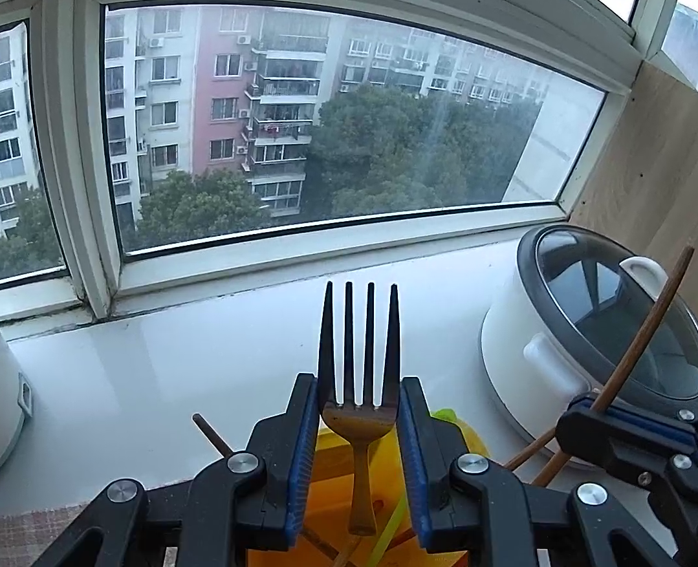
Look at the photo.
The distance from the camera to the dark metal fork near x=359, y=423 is 11 cm.
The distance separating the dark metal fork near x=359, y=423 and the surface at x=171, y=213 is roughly 38 cm.
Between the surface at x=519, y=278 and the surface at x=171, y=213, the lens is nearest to the surface at x=519, y=278.
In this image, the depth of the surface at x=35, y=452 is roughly 25 cm.
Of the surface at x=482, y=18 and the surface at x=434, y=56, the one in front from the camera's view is the surface at x=482, y=18.
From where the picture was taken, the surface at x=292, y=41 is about 35 cm away.
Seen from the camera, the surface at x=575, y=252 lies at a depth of 38 cm.
